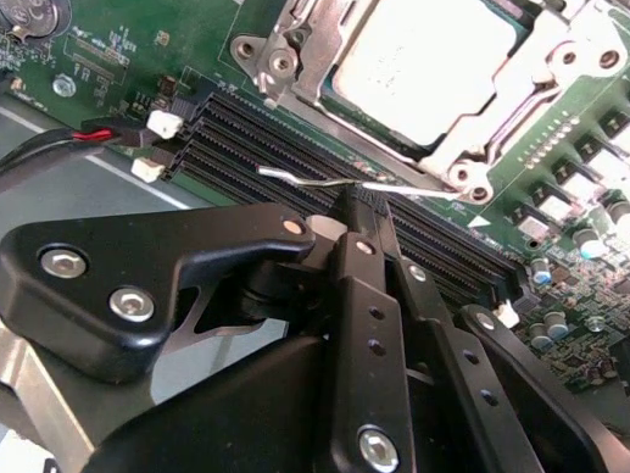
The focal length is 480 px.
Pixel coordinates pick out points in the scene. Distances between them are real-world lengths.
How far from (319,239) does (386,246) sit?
0.066 feet

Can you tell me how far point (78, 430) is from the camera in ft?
0.21

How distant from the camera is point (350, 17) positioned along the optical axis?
0.453 feet

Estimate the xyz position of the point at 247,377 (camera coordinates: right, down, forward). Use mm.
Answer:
(-10, 22, 74)

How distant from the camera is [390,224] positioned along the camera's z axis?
0.15m

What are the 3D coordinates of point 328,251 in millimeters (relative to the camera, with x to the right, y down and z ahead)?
(3, 4, 123)

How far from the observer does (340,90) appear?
0.15 meters

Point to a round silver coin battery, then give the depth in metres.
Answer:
(27, 1), 0.151 metres

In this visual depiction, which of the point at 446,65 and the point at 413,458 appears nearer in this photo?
the point at 413,458

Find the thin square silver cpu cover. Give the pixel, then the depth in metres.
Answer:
[507,96], 0.145 metres

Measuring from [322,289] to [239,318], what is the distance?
0.068 feet

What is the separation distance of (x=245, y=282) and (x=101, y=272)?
0.04m

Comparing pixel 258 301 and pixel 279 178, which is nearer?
pixel 258 301

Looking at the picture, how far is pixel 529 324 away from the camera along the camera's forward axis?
0.680 ft

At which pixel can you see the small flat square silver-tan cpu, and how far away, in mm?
[421,49], 139 mm

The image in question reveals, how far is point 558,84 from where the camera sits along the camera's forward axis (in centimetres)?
14.1

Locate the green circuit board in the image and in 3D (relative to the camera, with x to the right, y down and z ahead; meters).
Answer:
(149, 32), at (-0.054, -0.066, 0.157)

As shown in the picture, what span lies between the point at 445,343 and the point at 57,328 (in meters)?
0.07

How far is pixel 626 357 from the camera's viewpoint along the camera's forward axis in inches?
7.86

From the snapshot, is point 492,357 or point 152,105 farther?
point 152,105

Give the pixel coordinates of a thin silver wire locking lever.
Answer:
[295,181]

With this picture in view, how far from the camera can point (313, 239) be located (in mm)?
118
